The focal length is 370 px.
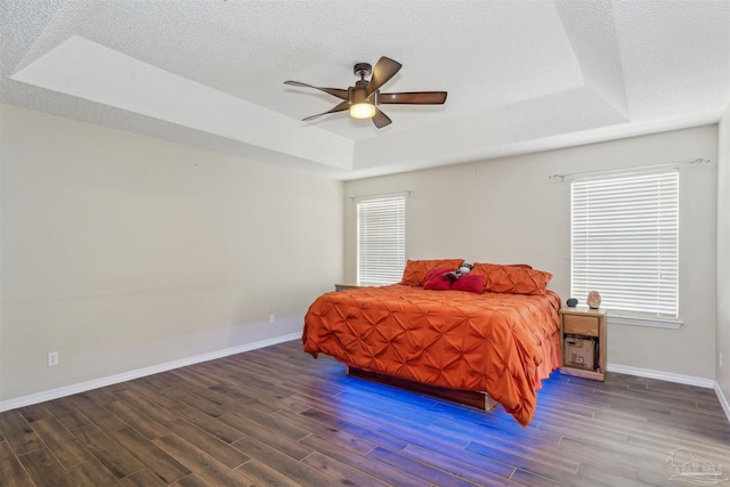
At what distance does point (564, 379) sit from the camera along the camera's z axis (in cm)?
362

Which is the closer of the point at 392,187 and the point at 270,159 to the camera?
the point at 270,159

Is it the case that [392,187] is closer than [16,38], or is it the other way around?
[16,38]

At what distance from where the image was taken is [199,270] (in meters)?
4.27

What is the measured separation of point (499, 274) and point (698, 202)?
1.90 meters

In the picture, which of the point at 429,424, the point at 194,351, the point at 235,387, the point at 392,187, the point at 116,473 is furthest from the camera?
the point at 392,187

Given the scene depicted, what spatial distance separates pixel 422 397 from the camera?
315 centimetres

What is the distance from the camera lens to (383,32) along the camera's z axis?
255 cm

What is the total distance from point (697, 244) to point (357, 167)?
153 inches

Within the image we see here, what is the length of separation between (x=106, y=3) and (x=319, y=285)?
13.9ft

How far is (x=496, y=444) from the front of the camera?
94.3 inches

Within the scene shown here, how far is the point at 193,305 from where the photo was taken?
4211 mm

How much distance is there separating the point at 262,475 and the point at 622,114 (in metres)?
3.92

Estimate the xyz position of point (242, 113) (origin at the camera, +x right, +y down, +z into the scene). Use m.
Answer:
(-1.27, -1.35, 3.86)

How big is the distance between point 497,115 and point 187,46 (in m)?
2.99

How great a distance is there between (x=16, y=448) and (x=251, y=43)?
123 inches

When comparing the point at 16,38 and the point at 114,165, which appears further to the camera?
the point at 114,165

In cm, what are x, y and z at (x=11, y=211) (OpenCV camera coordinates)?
(-287, -26, 302)

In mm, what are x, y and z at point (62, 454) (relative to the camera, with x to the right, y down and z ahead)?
(-1885, 1314, 2312)

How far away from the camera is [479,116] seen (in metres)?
4.08

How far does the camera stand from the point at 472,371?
268cm

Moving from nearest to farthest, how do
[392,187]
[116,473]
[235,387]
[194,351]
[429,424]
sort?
[116,473] → [429,424] → [235,387] → [194,351] → [392,187]

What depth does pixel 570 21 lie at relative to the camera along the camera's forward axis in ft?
7.64
